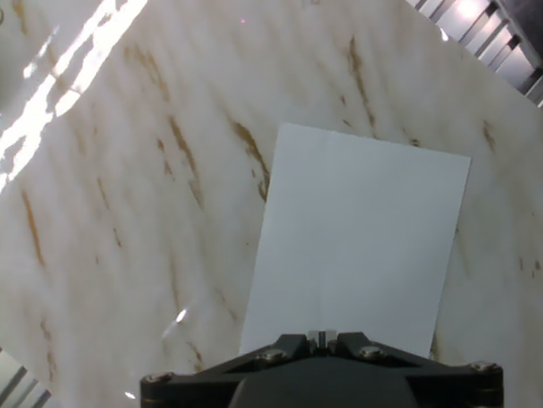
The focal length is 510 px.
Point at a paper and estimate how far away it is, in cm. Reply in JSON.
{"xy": [362, 207], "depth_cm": 55.8}
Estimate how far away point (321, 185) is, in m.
0.559
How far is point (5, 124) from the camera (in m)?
0.585
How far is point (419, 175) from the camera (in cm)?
55.0
